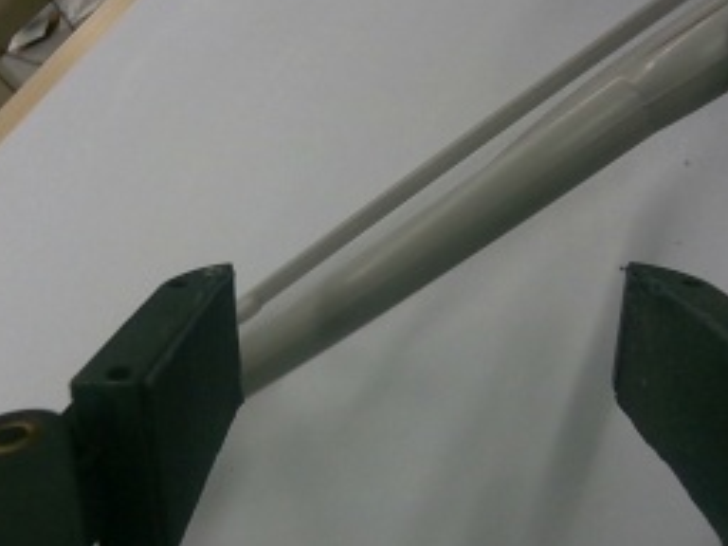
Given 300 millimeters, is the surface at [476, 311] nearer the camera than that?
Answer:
yes
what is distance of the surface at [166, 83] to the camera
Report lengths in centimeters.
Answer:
roughly 33.7 centimeters
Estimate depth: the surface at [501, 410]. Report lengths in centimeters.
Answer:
roughly 16.3 centimeters
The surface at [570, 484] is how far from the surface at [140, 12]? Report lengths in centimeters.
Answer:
roughly 39.3 centimeters
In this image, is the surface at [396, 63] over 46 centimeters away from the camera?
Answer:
no
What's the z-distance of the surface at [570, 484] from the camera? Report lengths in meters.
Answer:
roughly 0.147 meters
